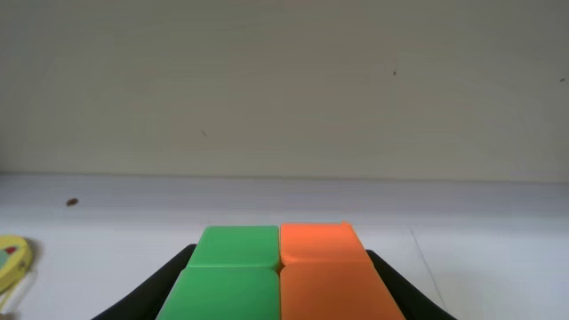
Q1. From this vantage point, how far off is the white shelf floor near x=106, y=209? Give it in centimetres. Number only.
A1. 23.2

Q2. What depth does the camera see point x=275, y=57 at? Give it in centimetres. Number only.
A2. 21.0

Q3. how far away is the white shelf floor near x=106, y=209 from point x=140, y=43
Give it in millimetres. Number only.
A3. 132

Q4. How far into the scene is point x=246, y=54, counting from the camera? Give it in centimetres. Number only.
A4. 20.8

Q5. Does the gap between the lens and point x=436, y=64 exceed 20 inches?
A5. No.

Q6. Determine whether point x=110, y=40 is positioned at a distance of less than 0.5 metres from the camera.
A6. Yes.

